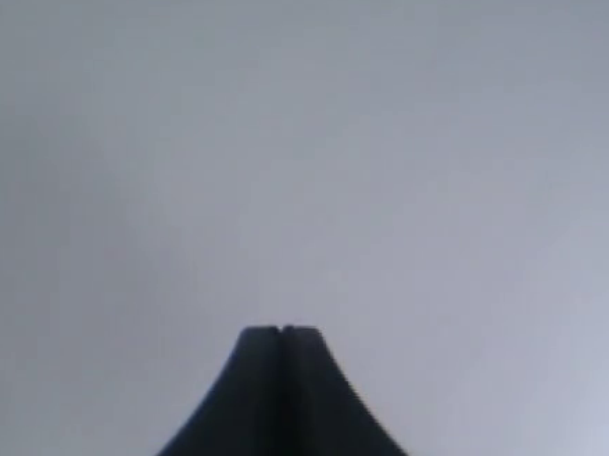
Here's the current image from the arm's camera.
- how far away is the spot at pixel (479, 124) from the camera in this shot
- 535 millimetres
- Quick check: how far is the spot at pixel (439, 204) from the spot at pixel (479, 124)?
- 71 millimetres
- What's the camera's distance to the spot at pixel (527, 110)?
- 543 millimetres
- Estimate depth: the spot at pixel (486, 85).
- 538 millimetres
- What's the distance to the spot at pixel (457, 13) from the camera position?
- 536 millimetres
